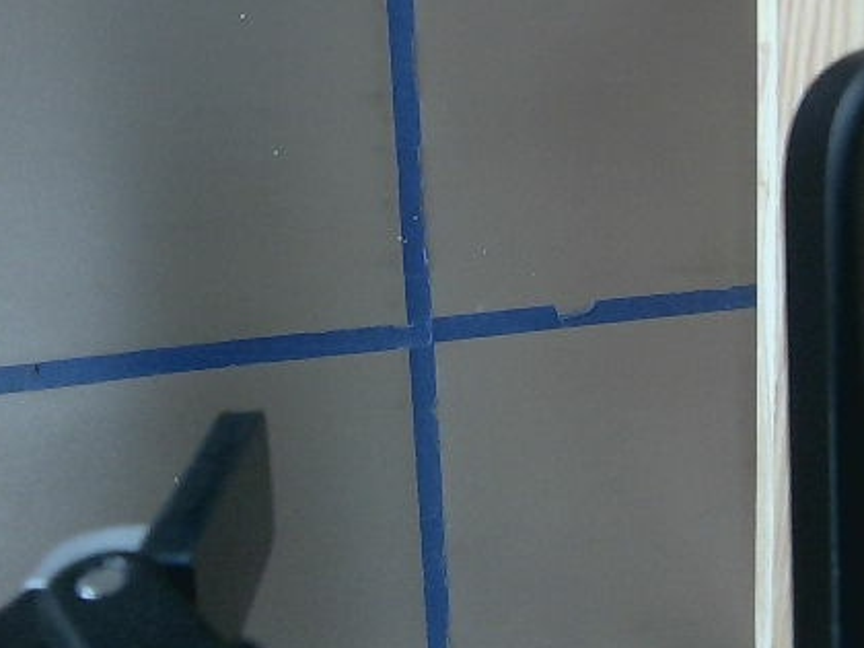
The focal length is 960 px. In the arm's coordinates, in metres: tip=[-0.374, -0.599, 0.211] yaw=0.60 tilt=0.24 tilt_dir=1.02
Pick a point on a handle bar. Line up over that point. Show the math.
Handle bar: at (828, 393)
Where the gripper would land: (409, 251)
Offset right in the picture ≈ 0.033 m
Offset up in the picture ≈ 0.014 m (measured in the arm's xy plane; from this camera angle, the point appears below the landing spot)
Picture right, in the arm's axes = (cos(yaw), sin(yaw)) = (cos(0.60), sin(0.60)) = (0.825, 0.565)
Picture up, in the arm's axes = (-sin(yaw), cos(yaw)) = (-0.565, 0.825)
Move = offset right × picture right + offset up × picture up = 0.033 × (0.825, 0.565) + 0.014 × (-0.565, 0.825) = (0.019, 0.030) m
Target = tip + move = (-0.374, -0.599) + (0.019, 0.030) = (-0.355, -0.569) m
Distance to move = √(0.019² + 0.030²) = 0.036 m
Lined up already (within 0.02 m)? 0.036 ≥ 0.02, so no
